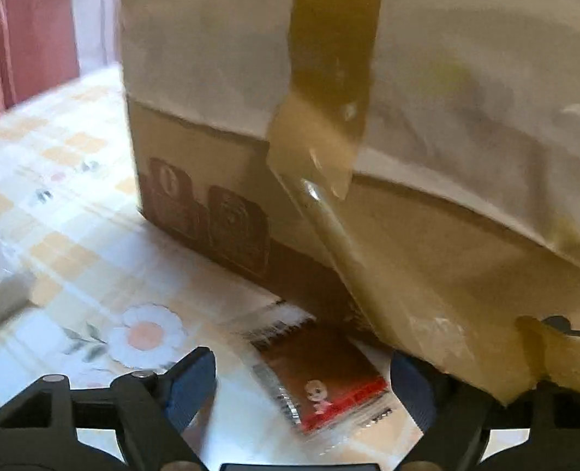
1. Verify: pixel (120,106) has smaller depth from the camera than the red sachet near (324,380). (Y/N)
N
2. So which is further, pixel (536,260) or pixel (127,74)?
pixel (127,74)
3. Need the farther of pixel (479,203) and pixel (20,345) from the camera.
pixel (20,345)
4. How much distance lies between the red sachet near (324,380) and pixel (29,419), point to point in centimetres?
12.2
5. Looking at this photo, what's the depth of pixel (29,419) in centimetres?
6.7
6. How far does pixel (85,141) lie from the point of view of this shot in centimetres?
31.9
